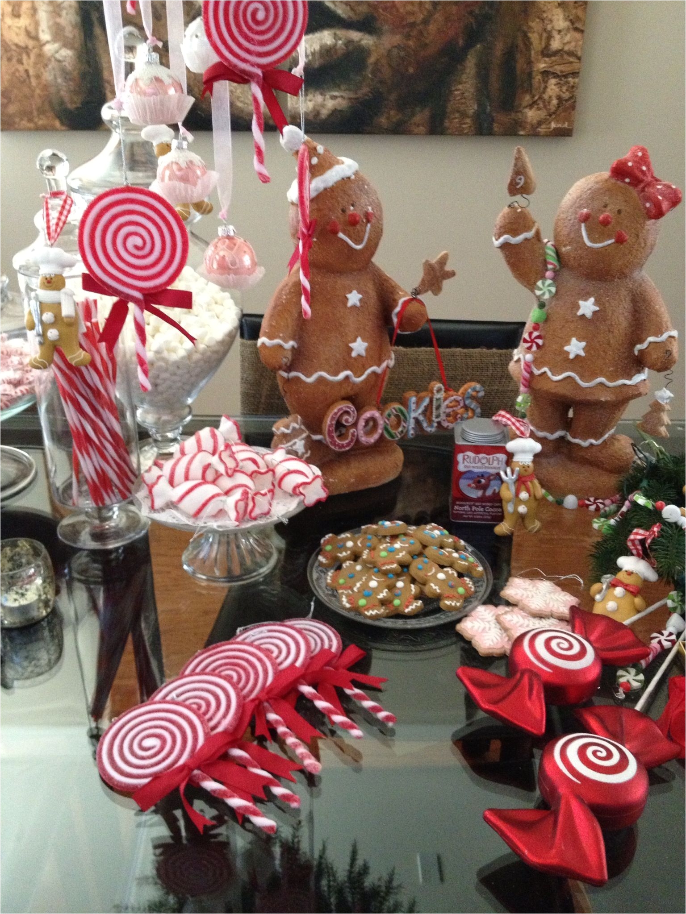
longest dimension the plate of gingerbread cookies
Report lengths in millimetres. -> The object referred to as the plate of gingerbread cookies is roughly 194 millimetres long.
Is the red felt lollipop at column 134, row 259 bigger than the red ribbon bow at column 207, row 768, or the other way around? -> Comparing the real dimensions of the red felt lollipop at column 134, row 259 and the red ribbon bow at column 207, row 768, the bigger is the red felt lollipop.
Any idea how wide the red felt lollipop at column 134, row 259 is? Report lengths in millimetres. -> The width across the red felt lollipop at column 134, row 259 works out to 97 millimetres.
